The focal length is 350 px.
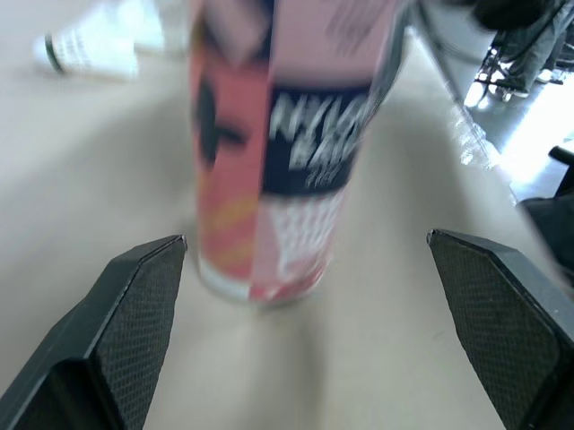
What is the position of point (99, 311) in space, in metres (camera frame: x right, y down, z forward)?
(-0.033, 0.017, 0.061)

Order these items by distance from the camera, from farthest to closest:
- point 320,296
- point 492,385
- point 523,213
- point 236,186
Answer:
point 523,213
point 320,296
point 236,186
point 492,385

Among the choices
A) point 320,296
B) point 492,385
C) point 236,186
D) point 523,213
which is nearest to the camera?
point 492,385

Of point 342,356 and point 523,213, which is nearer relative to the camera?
point 342,356

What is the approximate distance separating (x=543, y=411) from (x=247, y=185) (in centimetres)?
8.7

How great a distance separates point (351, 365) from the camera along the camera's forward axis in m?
0.14

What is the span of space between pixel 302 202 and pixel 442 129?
0.26 meters

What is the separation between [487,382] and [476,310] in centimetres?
1.5

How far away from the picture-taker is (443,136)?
0.31 metres

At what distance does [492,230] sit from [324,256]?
131 mm

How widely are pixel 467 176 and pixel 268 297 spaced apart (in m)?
0.19

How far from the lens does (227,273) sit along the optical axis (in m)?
0.14

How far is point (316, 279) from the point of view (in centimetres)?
15.8

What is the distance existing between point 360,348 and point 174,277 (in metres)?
0.09

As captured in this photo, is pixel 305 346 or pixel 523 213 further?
pixel 523 213

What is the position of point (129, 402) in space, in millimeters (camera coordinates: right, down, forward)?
(-29, 34, 64)

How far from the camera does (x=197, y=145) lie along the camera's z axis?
113mm

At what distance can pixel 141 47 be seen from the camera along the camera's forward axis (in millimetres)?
353

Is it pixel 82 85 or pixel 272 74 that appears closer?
pixel 272 74

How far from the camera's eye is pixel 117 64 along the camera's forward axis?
11.68 inches

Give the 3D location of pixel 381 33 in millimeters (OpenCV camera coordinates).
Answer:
(23, -45, 87)

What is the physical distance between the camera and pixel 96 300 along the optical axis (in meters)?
0.06

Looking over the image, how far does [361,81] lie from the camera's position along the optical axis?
0.304ft
